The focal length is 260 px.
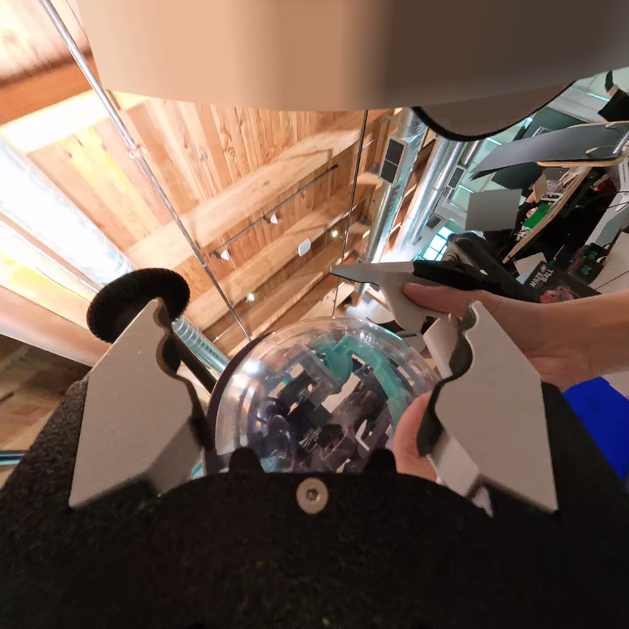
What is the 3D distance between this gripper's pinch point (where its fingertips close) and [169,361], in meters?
0.09

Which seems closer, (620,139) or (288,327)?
(288,327)

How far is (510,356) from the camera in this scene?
0.09 metres

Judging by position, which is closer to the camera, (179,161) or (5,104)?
(5,104)

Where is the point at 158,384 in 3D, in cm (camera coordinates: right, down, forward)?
(-4.6, 2.0, 7.8)

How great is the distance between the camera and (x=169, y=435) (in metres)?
0.06

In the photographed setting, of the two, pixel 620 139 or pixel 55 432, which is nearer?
pixel 55 432

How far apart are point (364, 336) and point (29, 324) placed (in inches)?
93.11

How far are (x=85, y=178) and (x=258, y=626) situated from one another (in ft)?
9.13

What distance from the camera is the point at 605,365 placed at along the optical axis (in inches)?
6.52

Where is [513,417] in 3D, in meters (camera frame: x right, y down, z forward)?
(0.052, 0.027, 0.069)

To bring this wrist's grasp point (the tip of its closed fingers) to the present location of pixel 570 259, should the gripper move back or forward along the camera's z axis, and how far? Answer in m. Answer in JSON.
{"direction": "forward", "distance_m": 0.654}

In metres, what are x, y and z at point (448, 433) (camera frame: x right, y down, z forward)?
(0.033, 0.029, 0.065)

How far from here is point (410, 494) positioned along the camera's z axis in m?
0.05

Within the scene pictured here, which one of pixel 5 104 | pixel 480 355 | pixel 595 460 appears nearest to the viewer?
pixel 595 460

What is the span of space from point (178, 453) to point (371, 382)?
118 mm

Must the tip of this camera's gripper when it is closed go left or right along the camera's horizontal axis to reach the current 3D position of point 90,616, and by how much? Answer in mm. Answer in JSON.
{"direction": "left", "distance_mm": 31}

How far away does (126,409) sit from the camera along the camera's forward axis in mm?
70

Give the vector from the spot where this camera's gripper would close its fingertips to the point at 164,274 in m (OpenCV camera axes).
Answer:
(-0.629, -0.152, 0.952)

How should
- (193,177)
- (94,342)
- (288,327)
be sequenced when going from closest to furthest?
(288,327) → (94,342) → (193,177)

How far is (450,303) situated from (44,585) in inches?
8.65

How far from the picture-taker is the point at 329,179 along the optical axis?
425.7 centimetres

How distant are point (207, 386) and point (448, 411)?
1043 mm

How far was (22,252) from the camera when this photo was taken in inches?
59.23

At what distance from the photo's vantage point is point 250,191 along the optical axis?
9.539 ft

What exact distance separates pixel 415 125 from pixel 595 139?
3.17 metres

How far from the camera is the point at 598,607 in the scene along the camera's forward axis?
1.61 inches
